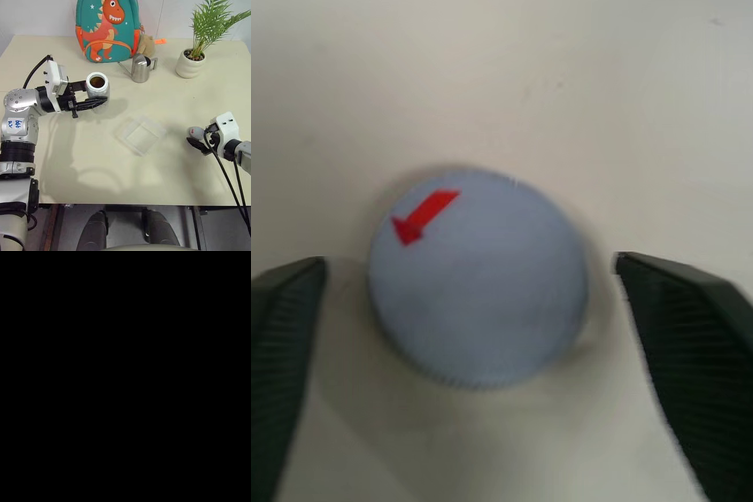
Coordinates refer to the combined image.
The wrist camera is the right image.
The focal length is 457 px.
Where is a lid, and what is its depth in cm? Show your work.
Pixel: (476, 278)
Edges: (369, 277), (588, 277)
Size in pixels = 588 - 369 = 219 px
True size: about 4.8 cm
Distance = focal length * true size / size in pixels = 457 * 4.8 / 219 = 10.0 cm
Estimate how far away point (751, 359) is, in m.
0.063
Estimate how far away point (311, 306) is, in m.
0.085
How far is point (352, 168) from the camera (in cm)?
11.5
